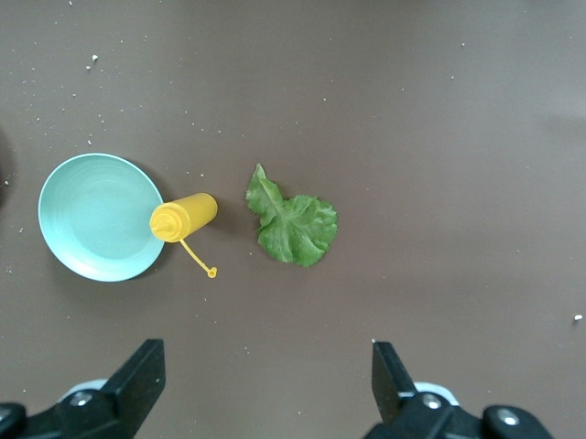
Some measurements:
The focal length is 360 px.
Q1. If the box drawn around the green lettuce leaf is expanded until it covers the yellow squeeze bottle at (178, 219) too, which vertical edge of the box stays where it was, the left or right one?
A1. right

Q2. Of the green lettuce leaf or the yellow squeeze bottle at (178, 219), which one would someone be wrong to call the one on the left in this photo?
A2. the green lettuce leaf

